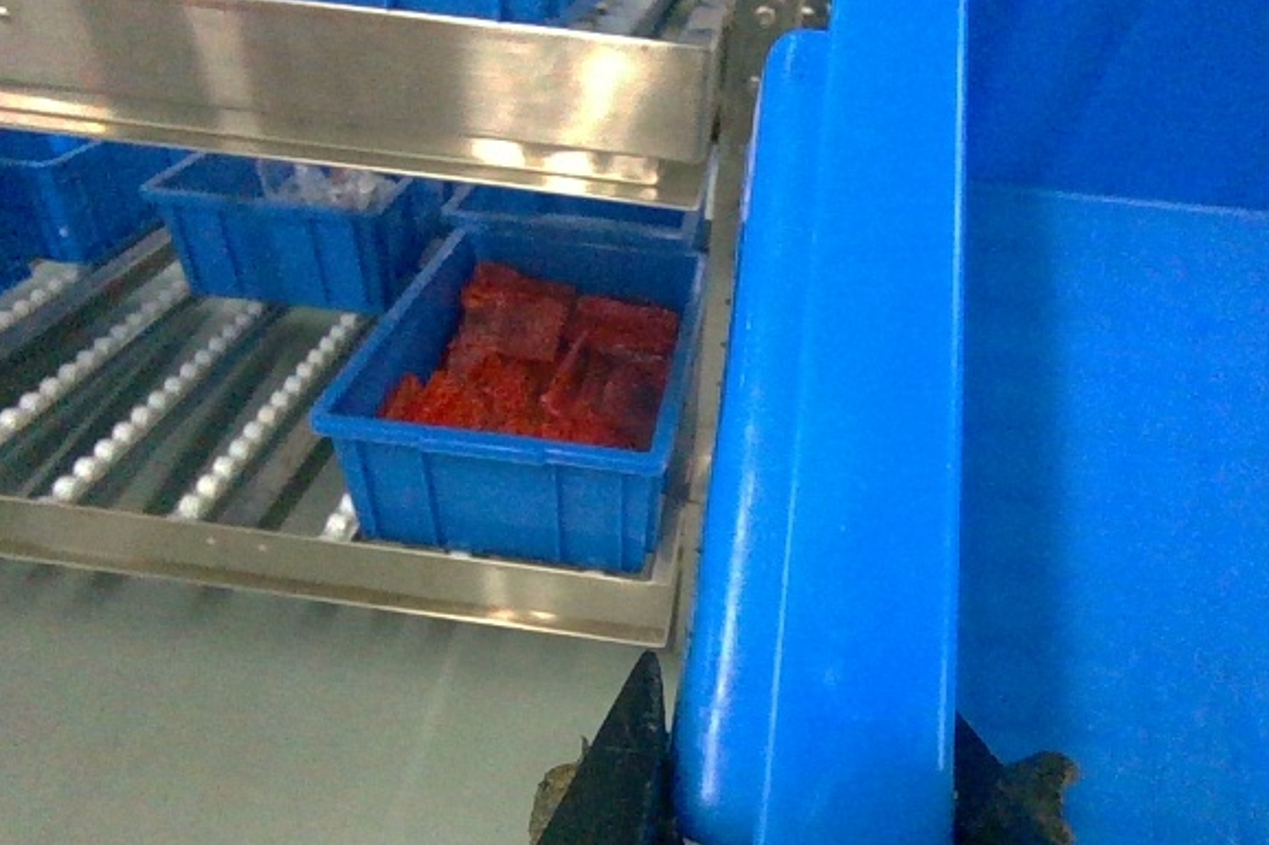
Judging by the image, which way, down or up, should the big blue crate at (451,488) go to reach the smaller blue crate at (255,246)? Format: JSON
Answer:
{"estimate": "up"}
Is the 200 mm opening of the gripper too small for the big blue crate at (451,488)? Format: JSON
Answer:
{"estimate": true}
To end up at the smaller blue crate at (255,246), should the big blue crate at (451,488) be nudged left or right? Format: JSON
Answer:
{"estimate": "left"}
